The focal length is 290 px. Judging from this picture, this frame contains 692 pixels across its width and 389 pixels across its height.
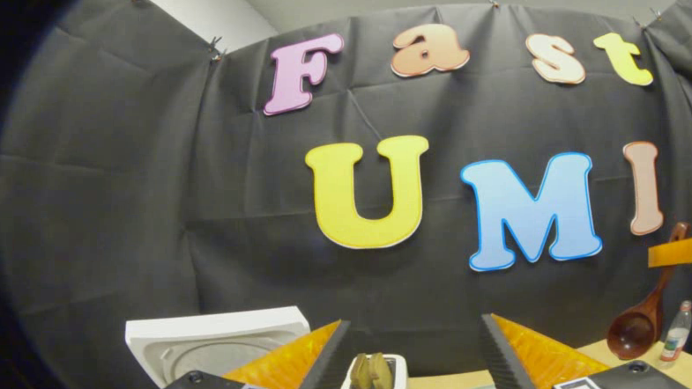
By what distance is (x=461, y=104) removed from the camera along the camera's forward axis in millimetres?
702

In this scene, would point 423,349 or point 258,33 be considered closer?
point 423,349

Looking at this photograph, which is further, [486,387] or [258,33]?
[258,33]

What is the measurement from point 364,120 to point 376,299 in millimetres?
587

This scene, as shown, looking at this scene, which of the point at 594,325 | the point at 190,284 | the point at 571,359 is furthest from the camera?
the point at 190,284

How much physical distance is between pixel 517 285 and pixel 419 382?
435mm

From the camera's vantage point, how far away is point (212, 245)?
884 mm

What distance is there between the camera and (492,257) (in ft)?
2.039

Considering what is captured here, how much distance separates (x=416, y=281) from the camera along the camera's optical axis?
688 millimetres

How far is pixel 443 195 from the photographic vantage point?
689 millimetres

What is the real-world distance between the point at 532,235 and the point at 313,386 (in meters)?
0.690

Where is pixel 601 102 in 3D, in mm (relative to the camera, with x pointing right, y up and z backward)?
(705, 321, -513)

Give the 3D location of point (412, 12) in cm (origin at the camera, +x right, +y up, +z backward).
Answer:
(19.9, 77.4, -82.3)

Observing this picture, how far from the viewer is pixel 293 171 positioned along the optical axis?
2.775 feet

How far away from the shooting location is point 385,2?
5.941 ft

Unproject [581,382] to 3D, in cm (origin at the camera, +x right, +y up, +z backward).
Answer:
(7.2, -7.2, -4.7)

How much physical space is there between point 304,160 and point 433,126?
1.289 feet

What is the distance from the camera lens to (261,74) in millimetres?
956

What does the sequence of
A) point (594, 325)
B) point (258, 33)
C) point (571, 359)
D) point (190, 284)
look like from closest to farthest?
point (571, 359)
point (594, 325)
point (190, 284)
point (258, 33)

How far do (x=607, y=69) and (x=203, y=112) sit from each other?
146.5 cm

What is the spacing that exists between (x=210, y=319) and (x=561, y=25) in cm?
123.9

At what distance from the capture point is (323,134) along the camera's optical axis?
2.758ft

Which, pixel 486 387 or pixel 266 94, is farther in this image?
pixel 266 94
